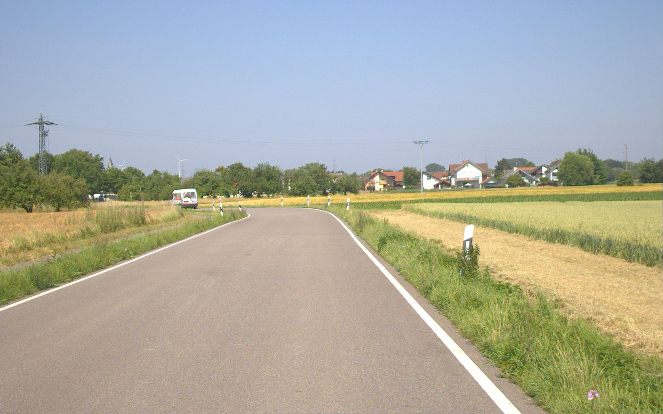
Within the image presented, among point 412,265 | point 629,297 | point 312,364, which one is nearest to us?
point 312,364

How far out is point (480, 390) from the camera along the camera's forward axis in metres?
8.99

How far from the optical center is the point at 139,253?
2906cm

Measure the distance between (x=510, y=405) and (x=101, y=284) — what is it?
13.1 m

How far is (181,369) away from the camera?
9909 mm

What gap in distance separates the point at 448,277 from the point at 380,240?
16.0 metres

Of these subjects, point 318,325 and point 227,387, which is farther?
point 318,325

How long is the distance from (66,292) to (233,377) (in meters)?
10.2

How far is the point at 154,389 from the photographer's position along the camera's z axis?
8.96 meters

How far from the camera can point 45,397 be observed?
8.84 m

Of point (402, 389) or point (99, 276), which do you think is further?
point (99, 276)

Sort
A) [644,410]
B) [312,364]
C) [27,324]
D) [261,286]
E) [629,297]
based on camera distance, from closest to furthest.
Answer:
[644,410] < [312,364] < [27,324] < [261,286] < [629,297]

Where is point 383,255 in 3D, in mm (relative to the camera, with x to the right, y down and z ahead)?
(1213, 1176, 26542)

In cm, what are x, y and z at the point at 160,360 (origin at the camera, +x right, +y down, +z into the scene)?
(-149, 138, 1044)

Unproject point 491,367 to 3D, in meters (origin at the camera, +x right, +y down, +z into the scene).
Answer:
(1.40, 1.40, 10.15)

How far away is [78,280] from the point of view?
2153cm

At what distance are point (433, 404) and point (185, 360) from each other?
108 inches

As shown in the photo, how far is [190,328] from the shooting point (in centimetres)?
1283

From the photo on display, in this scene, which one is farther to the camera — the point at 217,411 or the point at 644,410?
the point at 217,411

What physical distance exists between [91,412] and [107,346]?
3.66 meters

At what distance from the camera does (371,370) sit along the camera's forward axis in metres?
9.92

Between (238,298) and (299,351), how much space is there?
5176 millimetres

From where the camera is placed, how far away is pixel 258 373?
9.77 metres
